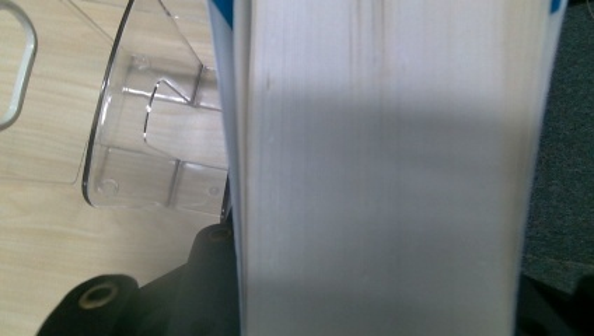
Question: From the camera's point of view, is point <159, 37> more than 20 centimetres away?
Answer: yes

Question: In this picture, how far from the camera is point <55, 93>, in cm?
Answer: 29.8 centimetres

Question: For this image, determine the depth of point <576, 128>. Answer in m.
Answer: 0.941 metres

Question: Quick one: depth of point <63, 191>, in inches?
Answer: 11.3 inches

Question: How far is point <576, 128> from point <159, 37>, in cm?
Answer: 119.3 centimetres

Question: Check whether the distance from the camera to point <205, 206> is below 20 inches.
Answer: yes

